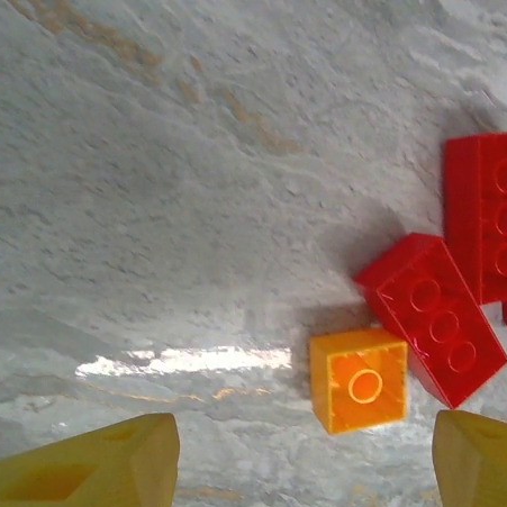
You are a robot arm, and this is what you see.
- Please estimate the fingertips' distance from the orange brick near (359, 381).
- roughly 74 mm
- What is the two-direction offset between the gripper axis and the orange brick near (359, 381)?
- 21 mm to the right, then 36 mm down
